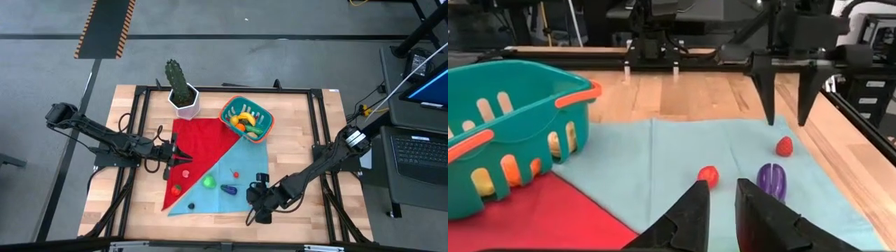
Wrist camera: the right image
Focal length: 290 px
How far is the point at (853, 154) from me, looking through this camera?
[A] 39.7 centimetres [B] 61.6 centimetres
A
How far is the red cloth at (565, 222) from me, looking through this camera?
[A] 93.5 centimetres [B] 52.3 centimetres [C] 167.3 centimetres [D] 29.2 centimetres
D
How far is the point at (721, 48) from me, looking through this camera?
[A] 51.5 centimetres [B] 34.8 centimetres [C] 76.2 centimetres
B
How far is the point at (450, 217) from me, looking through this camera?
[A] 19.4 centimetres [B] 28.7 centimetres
B
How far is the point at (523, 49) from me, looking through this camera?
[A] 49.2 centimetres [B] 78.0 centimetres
B
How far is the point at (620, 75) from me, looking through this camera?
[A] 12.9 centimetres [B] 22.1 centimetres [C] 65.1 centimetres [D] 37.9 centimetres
C
